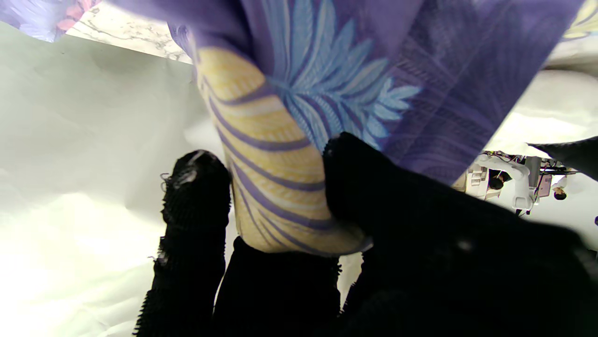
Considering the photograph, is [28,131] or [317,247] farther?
[28,131]

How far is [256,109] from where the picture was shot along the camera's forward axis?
0.275ft

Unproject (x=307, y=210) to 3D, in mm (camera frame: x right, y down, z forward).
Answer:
(5, 14, 88)

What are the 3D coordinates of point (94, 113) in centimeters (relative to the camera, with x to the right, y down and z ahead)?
(-35.0, -10.2, 44.7)

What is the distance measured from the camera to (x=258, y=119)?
0.276 ft

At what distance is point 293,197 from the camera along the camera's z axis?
0.087 m

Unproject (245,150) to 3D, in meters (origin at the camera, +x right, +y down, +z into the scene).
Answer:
(-0.016, -0.007, 0.086)

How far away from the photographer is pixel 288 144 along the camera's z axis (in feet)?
0.279

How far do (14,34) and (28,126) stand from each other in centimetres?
13.7

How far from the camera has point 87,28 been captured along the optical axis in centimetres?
30.9

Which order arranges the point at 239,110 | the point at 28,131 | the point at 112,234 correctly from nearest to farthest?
the point at 239,110
the point at 28,131
the point at 112,234

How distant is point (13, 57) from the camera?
37.5 cm

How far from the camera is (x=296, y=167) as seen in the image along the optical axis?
0.282 ft

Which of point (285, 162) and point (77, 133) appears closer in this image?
point (285, 162)

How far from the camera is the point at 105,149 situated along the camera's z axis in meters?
0.462

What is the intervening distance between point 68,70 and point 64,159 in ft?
0.490

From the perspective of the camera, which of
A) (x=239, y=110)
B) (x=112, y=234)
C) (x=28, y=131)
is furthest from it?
(x=112, y=234)

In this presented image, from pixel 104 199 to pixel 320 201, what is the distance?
1.715 feet

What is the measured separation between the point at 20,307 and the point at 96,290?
111 mm

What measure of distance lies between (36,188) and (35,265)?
0.425 ft

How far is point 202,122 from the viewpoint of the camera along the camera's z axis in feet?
2.185

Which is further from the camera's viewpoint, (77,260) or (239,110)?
(77,260)

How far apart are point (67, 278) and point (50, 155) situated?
0.734 feet
